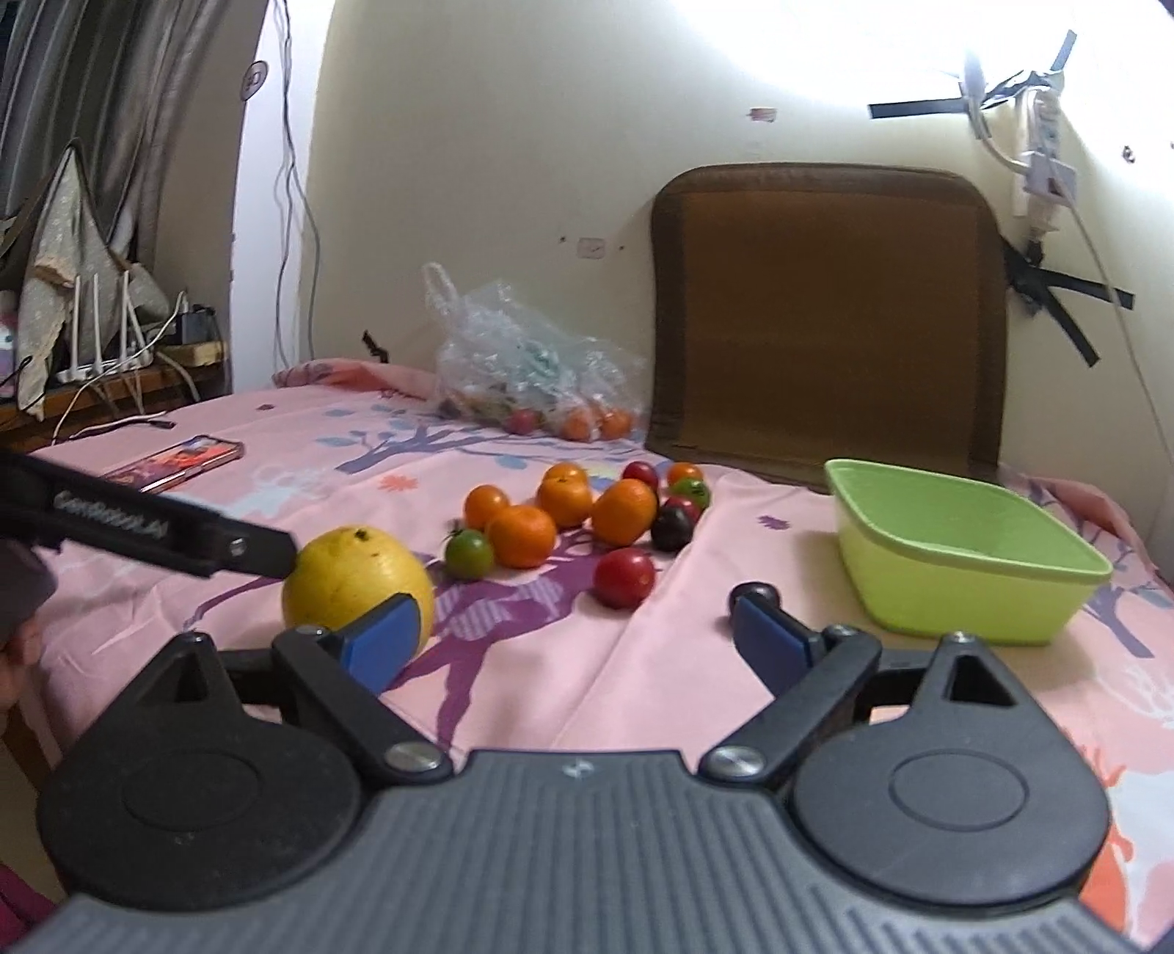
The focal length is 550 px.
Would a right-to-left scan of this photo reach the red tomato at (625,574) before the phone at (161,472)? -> yes
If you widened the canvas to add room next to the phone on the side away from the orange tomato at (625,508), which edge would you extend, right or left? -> left
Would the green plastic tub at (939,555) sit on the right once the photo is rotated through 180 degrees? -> no
